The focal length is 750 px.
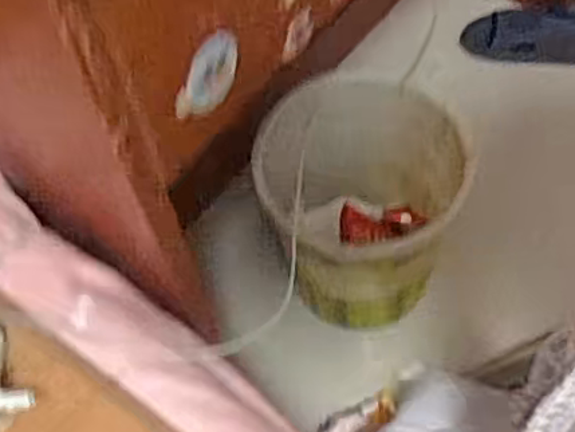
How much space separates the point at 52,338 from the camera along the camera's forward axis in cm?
55.3

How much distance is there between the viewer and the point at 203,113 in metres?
0.46

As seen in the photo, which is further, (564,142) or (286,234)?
(564,142)

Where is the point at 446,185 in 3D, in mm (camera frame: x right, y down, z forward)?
(212, -40, 986)

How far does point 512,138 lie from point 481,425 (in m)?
0.65

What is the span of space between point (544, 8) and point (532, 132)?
0.21m

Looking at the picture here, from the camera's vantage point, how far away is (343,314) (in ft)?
3.15

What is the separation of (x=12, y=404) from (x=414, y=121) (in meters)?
0.65

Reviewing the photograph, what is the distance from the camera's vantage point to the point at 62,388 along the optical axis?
0.53 meters

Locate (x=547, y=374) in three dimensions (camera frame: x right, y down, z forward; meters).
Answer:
(0.214, 0.131, 0.608)

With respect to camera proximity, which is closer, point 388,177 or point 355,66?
point 388,177

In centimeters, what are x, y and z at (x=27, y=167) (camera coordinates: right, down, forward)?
(-25.0, -4.7, 72.7)

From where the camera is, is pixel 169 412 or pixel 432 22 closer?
pixel 169 412

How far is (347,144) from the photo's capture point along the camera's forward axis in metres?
1.00

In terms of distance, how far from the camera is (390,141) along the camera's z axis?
3.295ft

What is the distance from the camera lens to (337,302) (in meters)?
0.94

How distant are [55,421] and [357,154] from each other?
60.3 centimetres

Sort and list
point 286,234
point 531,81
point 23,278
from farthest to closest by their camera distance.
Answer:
point 531,81
point 286,234
point 23,278

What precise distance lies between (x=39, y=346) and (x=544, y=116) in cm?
98.9

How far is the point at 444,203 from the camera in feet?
3.27

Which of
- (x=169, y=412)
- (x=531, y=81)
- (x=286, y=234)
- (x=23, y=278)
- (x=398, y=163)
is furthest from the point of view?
(x=531, y=81)

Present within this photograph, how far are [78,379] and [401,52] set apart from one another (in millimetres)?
912

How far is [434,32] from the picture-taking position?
1275 mm
